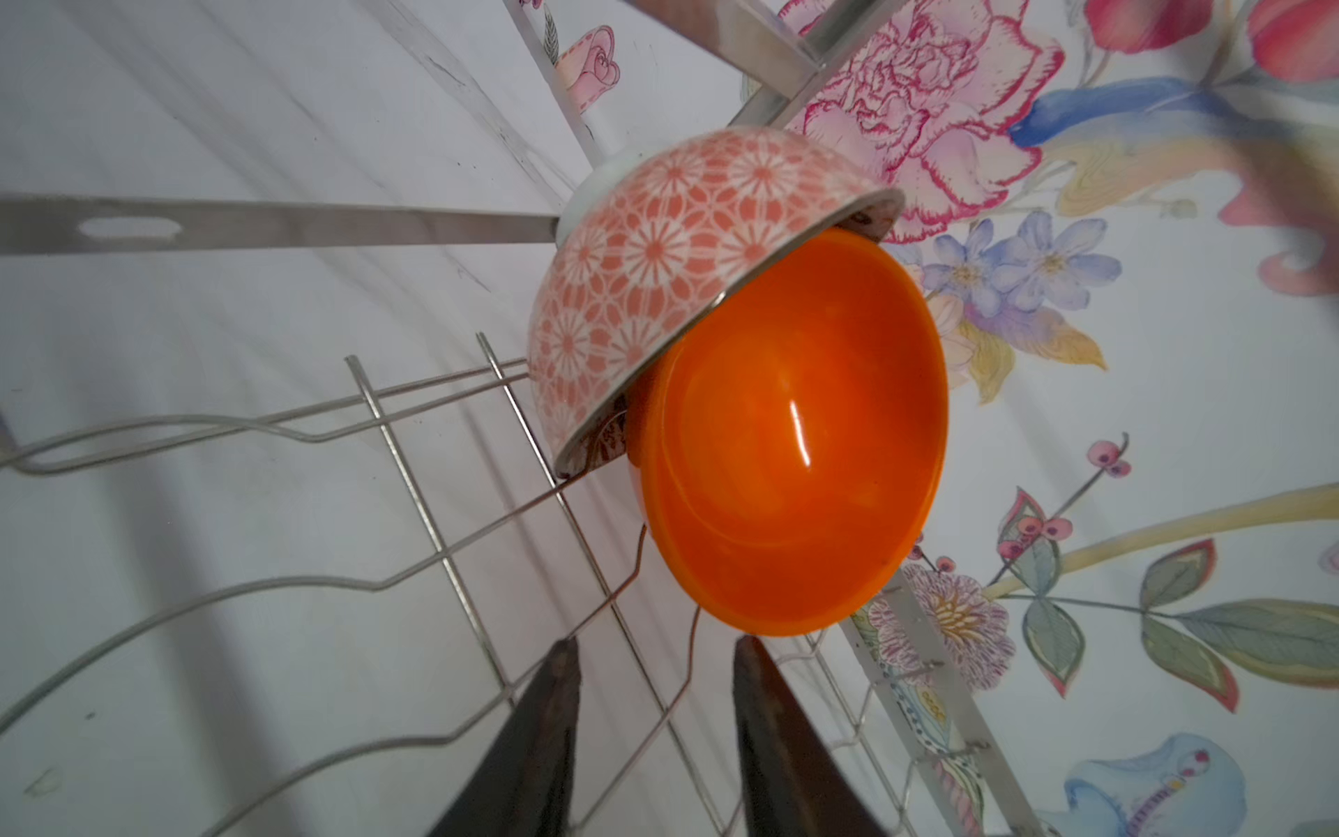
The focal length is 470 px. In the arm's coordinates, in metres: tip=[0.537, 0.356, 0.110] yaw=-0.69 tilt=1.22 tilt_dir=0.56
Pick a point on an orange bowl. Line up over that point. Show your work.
Orange bowl: at (790, 450)
Spot straight below the gripper: (477, 705)
Gap right in the image ~ 0.050 m
Gap up in the image ~ 0.065 m
Image right, in the arm's axes = (cos(yaw), sin(yaw)) = (cos(-0.69), sin(-0.69)) = (0.771, -0.637)
Image up, in the arm's axes = (-sin(yaw), cos(yaw)) = (0.637, 0.771)
Move = gap right * image right + gap up * image up = 0.050 * (0.771, -0.637) + 0.065 * (0.637, 0.771) = (0.080, 0.018) m
Target = tip + move = (0.537, 0.356) + (0.080, 0.018) = (0.617, 0.374) m
Distance to move = sqrt(0.080**2 + 0.018**2) = 0.082 m
Already lined up (within 0.02 m)? 0.082 >= 0.02, so no
